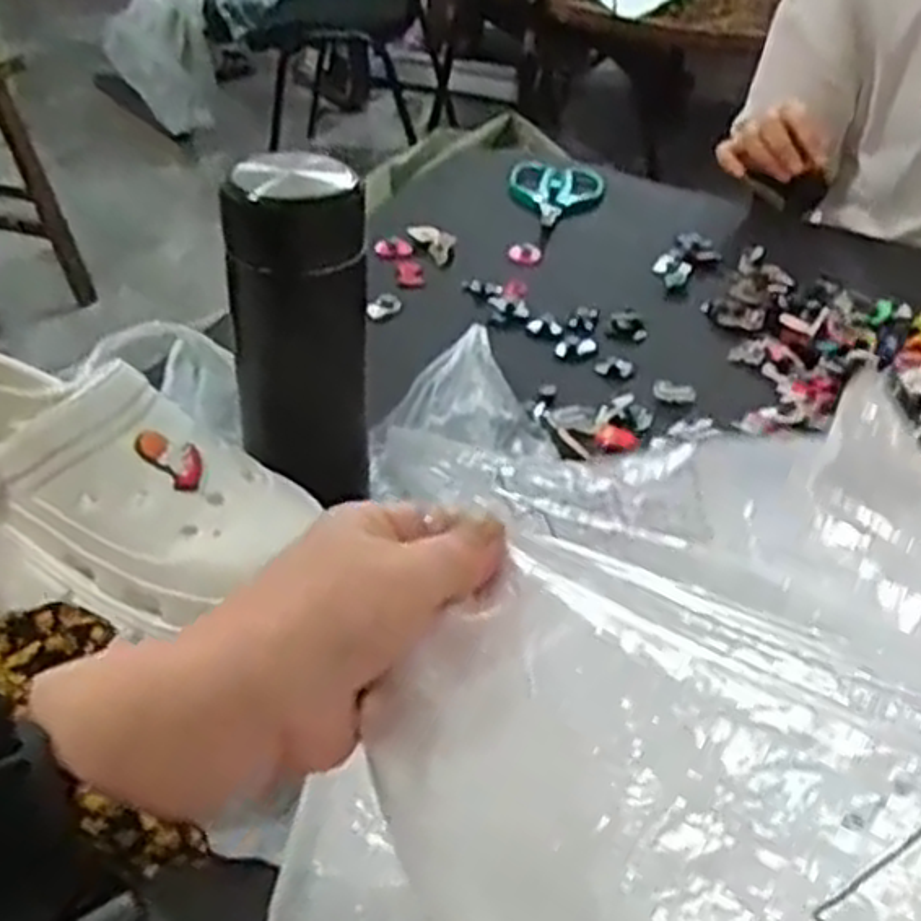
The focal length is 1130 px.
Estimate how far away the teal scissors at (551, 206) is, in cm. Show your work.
Edges: (526, 209), (589, 168)
Real size parallel to the image plane ~ 6.6 cm
Size in pixels = sqrt((589 - 526)**2 + (209 - 168)**2) = 75 px
Distance = focal length * real size / size in pixels = 1130 * 6.6 / 75 = 99.4 cm
